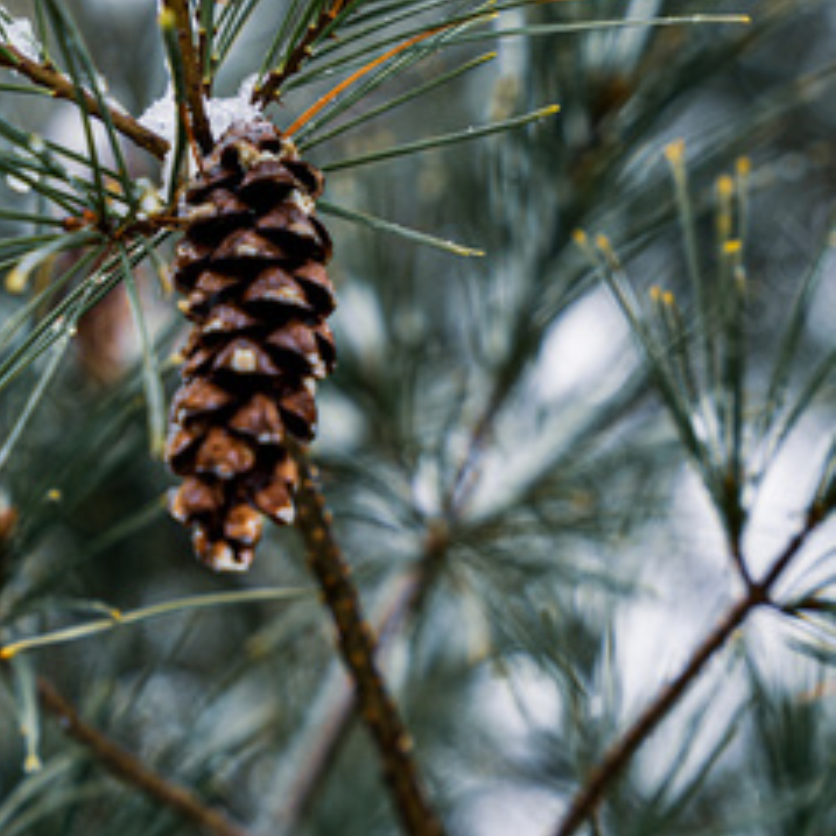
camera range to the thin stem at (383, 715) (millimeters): 527
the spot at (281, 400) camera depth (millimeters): 448
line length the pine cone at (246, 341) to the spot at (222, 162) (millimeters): 41
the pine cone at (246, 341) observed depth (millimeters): 445
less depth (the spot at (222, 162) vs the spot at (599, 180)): spot at (222, 162)
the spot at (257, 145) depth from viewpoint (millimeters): 453
